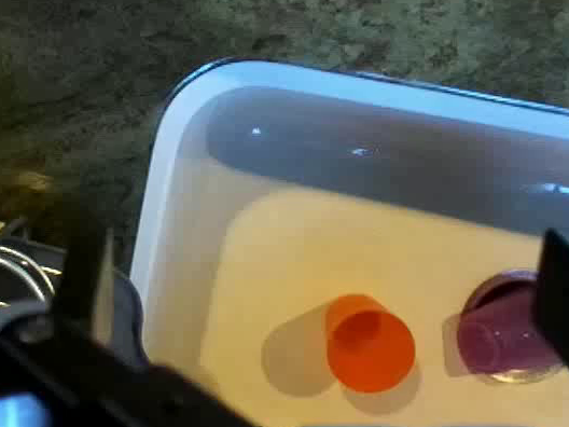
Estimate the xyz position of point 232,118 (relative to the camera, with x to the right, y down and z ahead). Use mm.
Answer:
(-48, -87, 715)

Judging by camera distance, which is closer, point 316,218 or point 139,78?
point 139,78

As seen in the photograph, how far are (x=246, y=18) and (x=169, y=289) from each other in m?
0.331

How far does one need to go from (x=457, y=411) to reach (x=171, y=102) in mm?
451

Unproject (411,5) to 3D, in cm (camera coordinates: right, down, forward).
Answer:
(8.2, -13.7, 52.9)

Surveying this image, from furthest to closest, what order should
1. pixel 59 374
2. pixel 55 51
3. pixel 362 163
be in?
pixel 362 163
pixel 55 51
pixel 59 374

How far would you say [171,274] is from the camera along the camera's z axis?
30.14 inches

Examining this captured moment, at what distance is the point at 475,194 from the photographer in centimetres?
77.2

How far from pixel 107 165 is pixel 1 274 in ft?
0.339

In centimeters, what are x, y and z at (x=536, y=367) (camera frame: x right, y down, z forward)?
(22.8, 14.1, 78.2)

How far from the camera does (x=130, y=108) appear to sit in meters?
0.532

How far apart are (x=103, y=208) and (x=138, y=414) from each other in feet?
1.533

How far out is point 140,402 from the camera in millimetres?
92

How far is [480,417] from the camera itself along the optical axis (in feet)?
2.661

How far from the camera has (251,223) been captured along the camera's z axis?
2.504ft

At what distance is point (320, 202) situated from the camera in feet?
2.508

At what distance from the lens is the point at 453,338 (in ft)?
2.618

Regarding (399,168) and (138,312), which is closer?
(138,312)

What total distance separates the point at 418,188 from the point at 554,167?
12.2 cm

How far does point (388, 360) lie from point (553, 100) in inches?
11.05

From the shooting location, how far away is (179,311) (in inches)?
30.48

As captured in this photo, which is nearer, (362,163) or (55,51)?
(55,51)

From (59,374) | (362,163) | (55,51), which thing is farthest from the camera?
(362,163)
